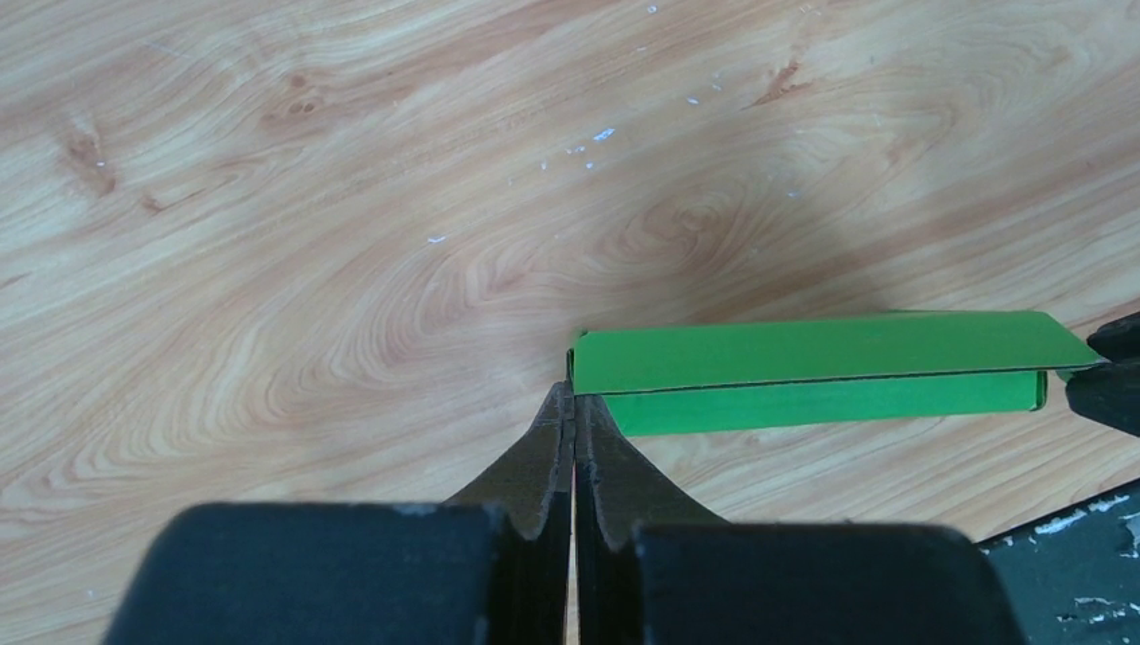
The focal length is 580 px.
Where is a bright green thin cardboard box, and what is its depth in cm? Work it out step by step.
Position in the image: (912, 363)
Edges: (575, 386), (1094, 353)
Size in pixels = √((1094 - 575)² + (386 - 353)²) = 520 px
True size ≈ 12.3 cm
Depth = focal length · true size / size in pixels = 580 · 12.3 / 520 = 13.7 cm
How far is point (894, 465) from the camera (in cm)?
23.4
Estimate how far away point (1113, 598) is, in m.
0.232
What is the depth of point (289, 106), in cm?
23.3
